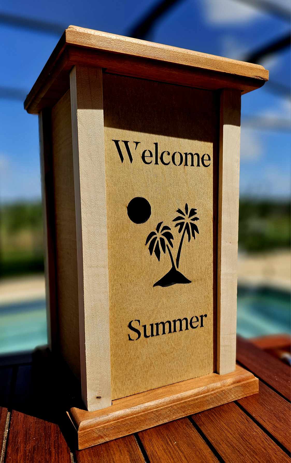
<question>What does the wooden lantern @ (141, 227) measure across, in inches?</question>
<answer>About 6.0 in</answer>
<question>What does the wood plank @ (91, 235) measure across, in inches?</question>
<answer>About 0.8 in</answer>
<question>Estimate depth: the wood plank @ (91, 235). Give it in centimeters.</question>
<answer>About 30.3 cm</answer>
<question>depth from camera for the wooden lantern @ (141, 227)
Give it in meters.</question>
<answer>About 0.327 m</answer>
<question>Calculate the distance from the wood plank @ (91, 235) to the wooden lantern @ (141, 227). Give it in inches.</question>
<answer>About 1.7 in</answer>
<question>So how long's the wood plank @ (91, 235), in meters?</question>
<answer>About 0.251 m</answer>
